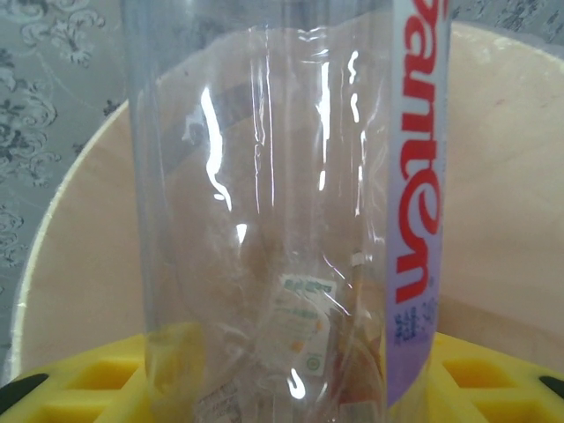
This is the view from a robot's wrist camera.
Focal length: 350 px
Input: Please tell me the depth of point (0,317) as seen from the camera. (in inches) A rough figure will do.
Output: About 12 inches
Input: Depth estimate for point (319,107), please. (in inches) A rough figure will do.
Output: About 7 inches
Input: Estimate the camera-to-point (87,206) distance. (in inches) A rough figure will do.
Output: About 6 inches
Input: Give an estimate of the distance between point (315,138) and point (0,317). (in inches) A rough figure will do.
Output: About 12 inches
